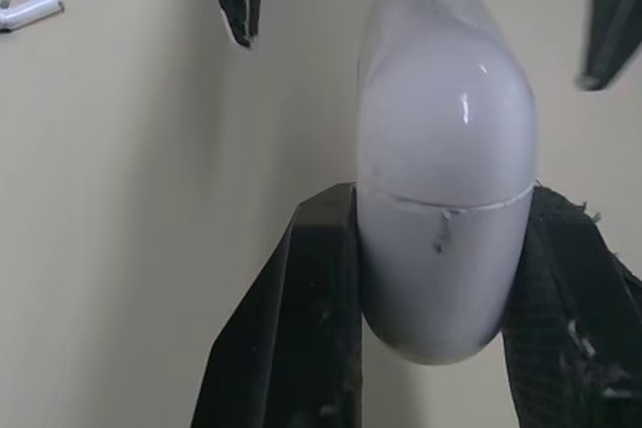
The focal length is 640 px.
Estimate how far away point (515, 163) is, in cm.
6.5
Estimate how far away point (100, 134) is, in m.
0.180
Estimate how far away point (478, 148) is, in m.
0.064
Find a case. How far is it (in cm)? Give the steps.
Pixel: (443, 163)
Endpoints: (358, 167), (535, 173)
Size in pixels = sqrt((535 - 358)**2 + (173 - 167)**2) = 177 px
Physical size ~ 1.9 cm
Depth = focal length * physical size / size in pixels = 640 * 1.9 / 177 = 6.9 cm
